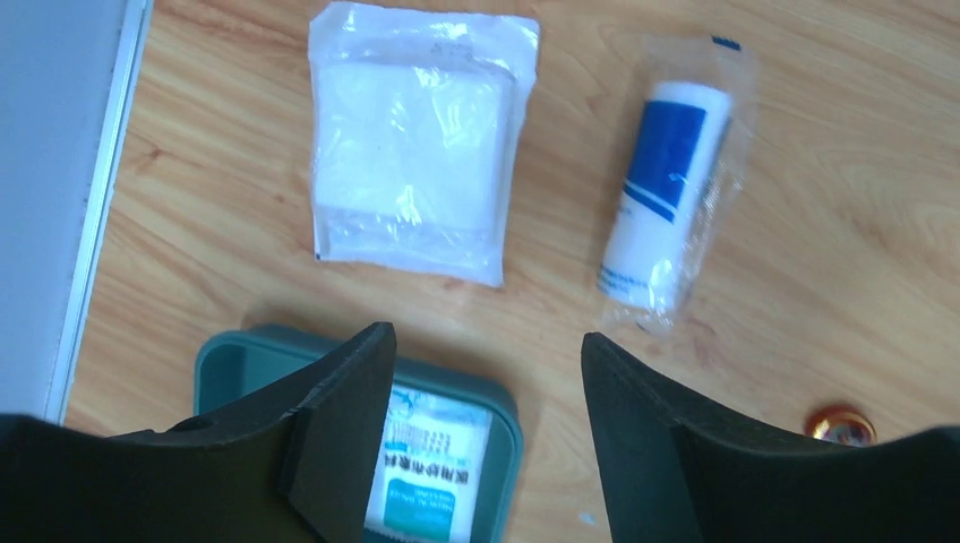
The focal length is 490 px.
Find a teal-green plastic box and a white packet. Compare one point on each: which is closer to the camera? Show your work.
Teal-green plastic box: pixel (241, 364), depth ≈ 25.3 cm
White packet: pixel (425, 76), depth ≈ 19.9 cm
Compare the depths: 19.9 < 25.3
Closer to the camera: white packet
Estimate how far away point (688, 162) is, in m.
0.172
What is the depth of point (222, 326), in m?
0.252
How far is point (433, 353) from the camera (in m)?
0.236
